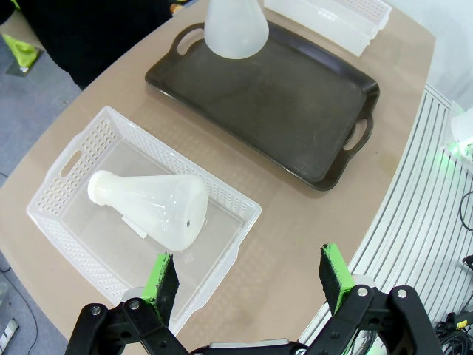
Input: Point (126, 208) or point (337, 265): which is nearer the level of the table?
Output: point (126, 208)
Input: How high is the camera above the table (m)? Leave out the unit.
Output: 0.402
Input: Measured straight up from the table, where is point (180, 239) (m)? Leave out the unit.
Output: 0.069
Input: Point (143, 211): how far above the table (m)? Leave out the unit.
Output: 0.077
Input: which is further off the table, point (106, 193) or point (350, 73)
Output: point (106, 193)
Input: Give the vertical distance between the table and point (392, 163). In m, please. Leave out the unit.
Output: 0.000
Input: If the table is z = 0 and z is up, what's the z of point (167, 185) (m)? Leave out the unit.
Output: 0.082
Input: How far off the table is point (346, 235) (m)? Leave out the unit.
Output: 0.000
